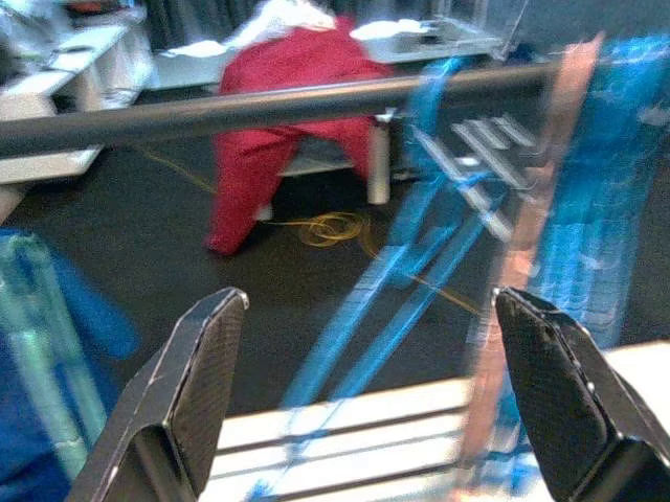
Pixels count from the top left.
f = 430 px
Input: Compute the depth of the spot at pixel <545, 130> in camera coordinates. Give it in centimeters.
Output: 25.8
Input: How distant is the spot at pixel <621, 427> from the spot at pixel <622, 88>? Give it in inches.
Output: 8.7
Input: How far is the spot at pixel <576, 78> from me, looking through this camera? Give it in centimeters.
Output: 23.0
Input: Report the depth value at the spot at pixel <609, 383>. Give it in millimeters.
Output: 73
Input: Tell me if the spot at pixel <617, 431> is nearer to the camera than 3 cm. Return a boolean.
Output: false
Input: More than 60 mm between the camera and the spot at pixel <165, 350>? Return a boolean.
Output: true
